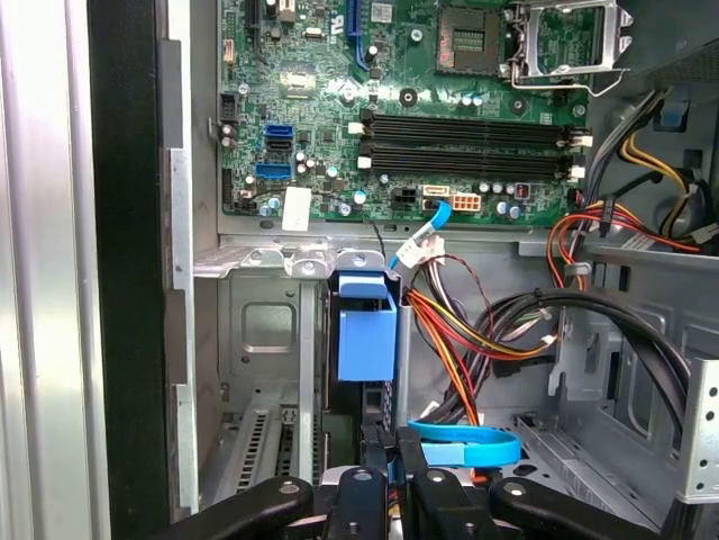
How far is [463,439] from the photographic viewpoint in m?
0.208

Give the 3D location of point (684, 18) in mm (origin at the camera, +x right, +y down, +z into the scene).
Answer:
(172, -136, 233)

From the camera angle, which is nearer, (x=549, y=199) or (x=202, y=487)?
(x=202, y=487)

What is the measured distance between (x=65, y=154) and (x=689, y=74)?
0.325m

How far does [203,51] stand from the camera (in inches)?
9.84

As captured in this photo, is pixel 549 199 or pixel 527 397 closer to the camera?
pixel 549 199

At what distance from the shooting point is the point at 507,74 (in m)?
0.291

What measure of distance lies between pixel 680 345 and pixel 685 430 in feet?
0.192

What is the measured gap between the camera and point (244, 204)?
282 millimetres

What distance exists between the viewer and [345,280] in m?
0.155

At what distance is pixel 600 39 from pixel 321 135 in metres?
0.188

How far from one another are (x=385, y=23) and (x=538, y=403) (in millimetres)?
293

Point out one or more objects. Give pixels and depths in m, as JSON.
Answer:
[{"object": "disk", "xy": [367, 339], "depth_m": 0.161}]

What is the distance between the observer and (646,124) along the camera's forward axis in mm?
288

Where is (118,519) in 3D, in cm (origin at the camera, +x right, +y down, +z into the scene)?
(-7.9, 8.0, 14.4)

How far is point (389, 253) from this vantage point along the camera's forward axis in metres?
0.306

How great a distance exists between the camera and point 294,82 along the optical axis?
27.9 cm

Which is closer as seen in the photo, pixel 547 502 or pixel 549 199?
pixel 547 502
